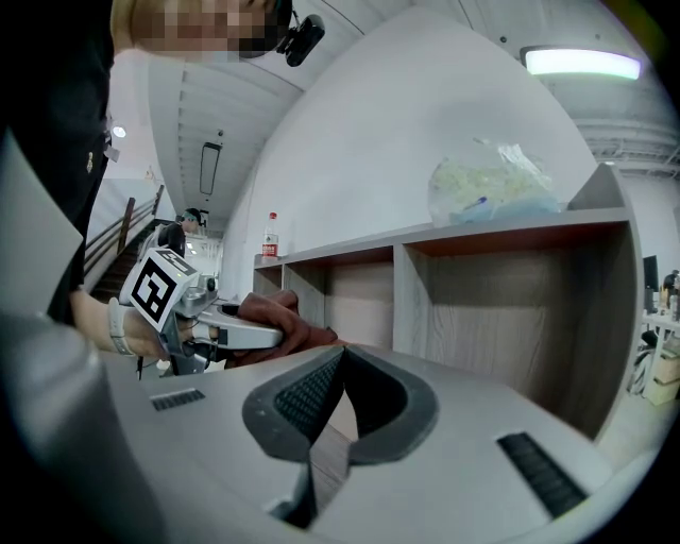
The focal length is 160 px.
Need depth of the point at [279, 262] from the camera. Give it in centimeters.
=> 42.1 cm.
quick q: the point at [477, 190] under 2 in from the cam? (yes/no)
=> No.
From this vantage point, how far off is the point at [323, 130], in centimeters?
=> 57.2 cm.
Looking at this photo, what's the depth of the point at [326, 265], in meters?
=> 0.427 m.
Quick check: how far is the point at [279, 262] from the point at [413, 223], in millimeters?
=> 344 mm.
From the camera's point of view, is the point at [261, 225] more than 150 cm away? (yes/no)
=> No.
